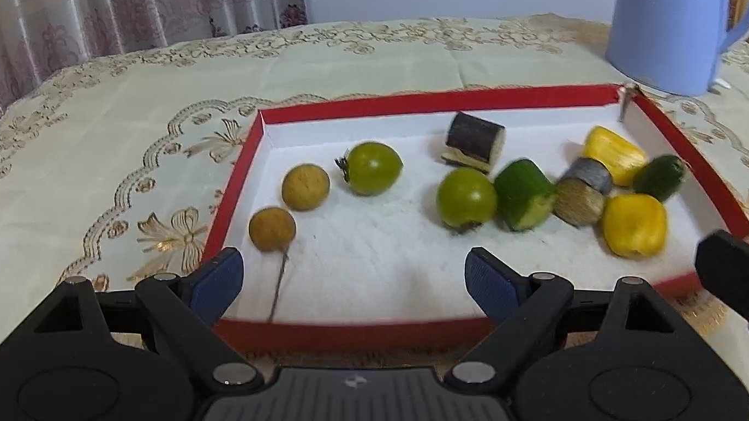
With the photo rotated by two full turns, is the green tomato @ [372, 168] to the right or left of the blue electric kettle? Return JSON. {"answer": "left"}
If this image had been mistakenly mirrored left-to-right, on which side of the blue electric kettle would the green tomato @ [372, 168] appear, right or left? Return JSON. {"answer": "right"}
